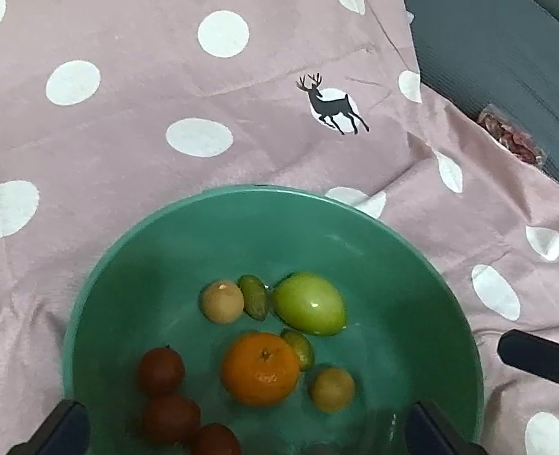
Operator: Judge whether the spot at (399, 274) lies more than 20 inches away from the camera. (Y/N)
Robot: N.
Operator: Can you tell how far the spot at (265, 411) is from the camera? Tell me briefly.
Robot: About 8.1 inches.
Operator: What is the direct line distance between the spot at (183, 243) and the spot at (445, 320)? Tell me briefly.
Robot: Estimated: 6.3 inches.
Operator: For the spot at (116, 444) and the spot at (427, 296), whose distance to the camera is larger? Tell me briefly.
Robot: My answer is the spot at (427, 296).
